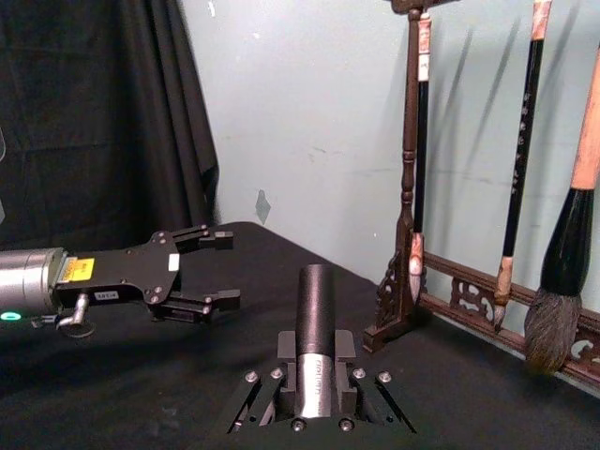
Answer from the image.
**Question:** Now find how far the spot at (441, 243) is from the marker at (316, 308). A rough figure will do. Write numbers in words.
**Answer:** two hundred ninety-seven millimetres

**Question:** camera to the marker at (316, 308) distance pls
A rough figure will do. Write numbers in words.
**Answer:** one hundred fifty-nine millimetres

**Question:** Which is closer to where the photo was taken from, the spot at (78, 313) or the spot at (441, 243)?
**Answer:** the spot at (78, 313)

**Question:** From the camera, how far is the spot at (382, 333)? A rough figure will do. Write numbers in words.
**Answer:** three hundred eighty-six millimetres

